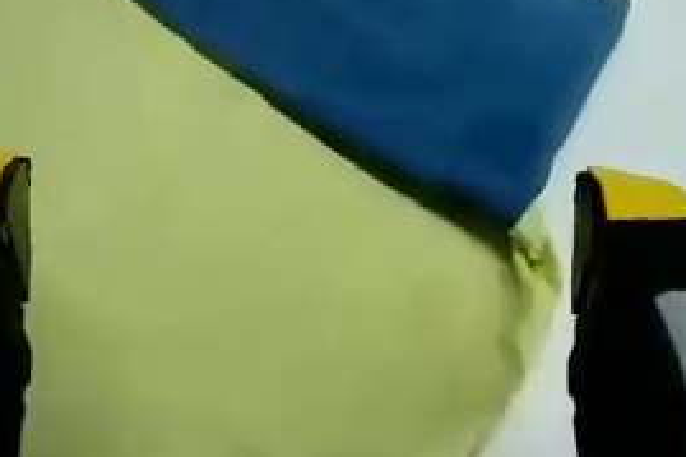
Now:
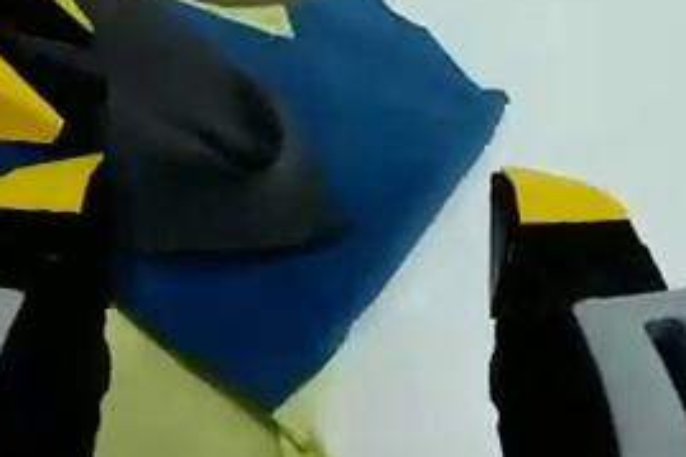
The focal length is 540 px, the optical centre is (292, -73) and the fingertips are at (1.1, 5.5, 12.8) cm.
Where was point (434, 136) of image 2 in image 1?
[579, 28]
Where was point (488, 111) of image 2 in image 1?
[614, 11]
